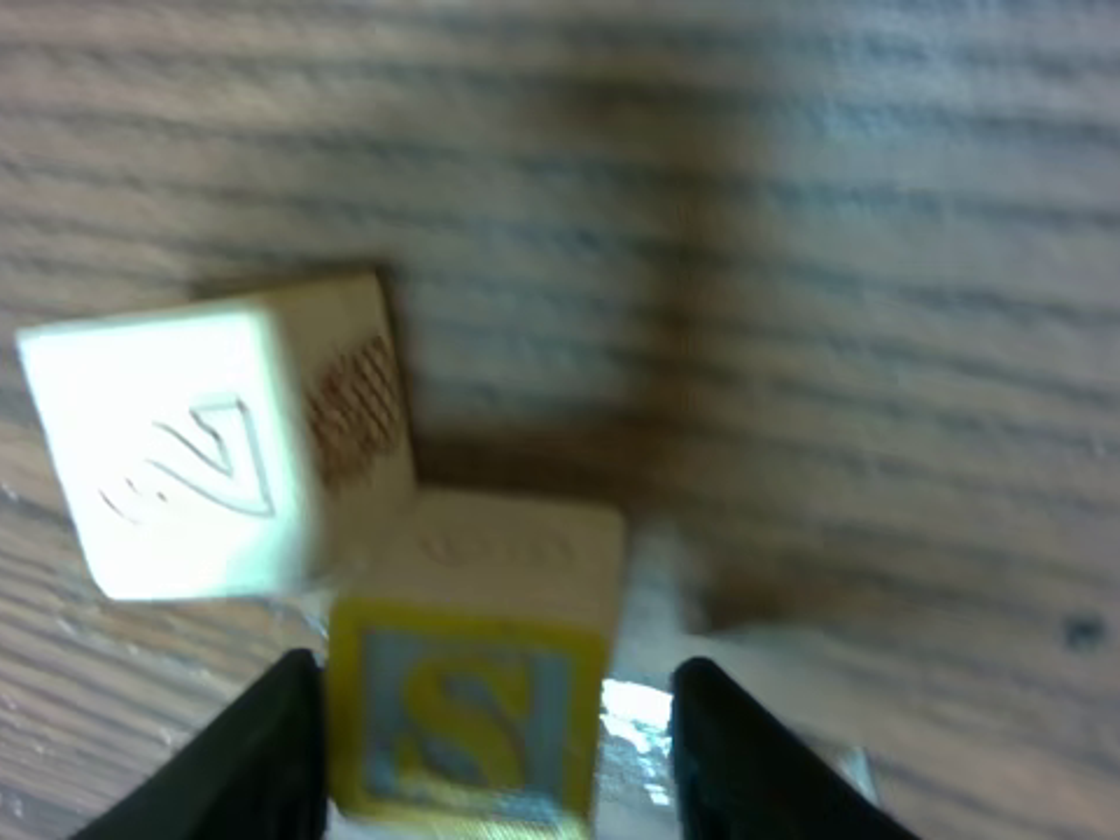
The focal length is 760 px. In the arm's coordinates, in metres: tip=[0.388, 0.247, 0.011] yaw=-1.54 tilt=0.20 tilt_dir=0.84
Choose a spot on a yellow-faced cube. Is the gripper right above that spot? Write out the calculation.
Yellow-faced cube: pixel (474, 614)
Spot straight below the gripper: (516, 694)
Error right in the image: about -0.001 m
Error up in the image: about 0.019 m
Image right, in the arm's axes = (cos(yaw), sin(yaw)) = (cos(-1.54), sin(-1.54)) = (0.031, -1.000)
Image up, in the arm's axes = (-sin(yaw), cos(yaw)) = (1.000, 0.031)
Move = error right * image right + error up * image up = -0.001 * (0.031, -1.000) + 0.019 * (1.000, 0.031) = (0.019, 0.002) m
Target = tip + move = (0.388, 0.247) + (0.019, 0.002) = (0.407, 0.249) m
Length of the move = sqrt(0.019^2 + 0.002^2) = 0.019 m
Lined up (within 0.02 m)? 0.019 < 0.02, so yes
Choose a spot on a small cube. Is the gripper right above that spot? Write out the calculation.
Small cube: pixel (222, 404)
Spot straight below the gripper: (516, 694)
Error right in the image: about -0.028 m
Error up in the image: about 0.039 m
Image right, in the arm's axes = (cos(yaw), sin(yaw)) = (cos(-1.54), sin(-1.54)) = (0.031, -1.000)
Image up, in the arm's axes = (-sin(yaw), cos(yaw)) = (1.000, 0.031)
Move = error right * image right + error up * image up = -0.028 * (0.031, -1.000) + 0.039 * (1.000, 0.031) = (0.038, 0.029) m
Target = tip + move = (0.388, 0.247) + (0.038, 0.029) = (0.426, 0.276) m
Length of the move = sqrt(0.038^2 + 0.029^2) = 0.048 m
Lined up (within 0.02 m)? 0.048 >= 0.02, so no
